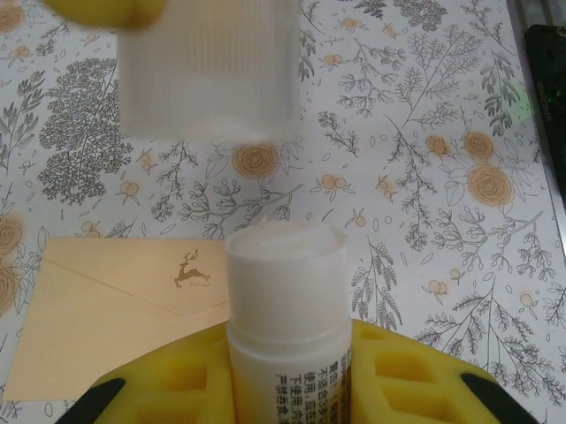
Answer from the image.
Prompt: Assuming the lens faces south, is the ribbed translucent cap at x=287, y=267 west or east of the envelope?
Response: west

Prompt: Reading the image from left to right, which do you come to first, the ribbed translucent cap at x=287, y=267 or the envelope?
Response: the envelope

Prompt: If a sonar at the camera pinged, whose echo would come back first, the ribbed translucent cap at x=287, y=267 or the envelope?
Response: the ribbed translucent cap

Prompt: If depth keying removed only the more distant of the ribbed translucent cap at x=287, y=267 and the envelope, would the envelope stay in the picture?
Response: no

